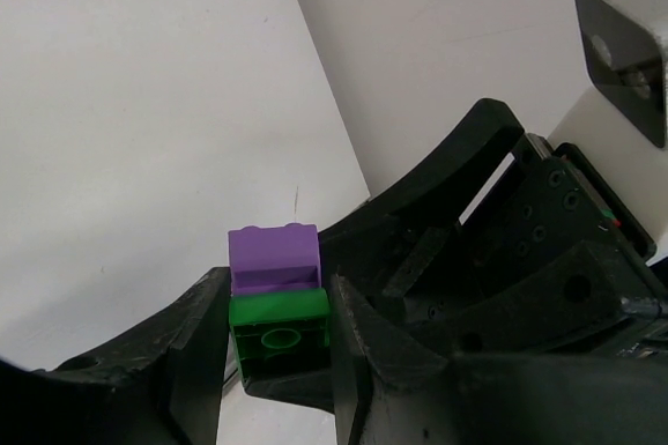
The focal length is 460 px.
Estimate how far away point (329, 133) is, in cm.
77.6
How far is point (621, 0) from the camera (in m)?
0.119
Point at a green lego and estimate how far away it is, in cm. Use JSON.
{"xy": [273, 325], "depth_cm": 14.9}
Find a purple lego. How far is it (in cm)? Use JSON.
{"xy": [271, 259], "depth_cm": 15.8}
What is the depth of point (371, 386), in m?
0.061
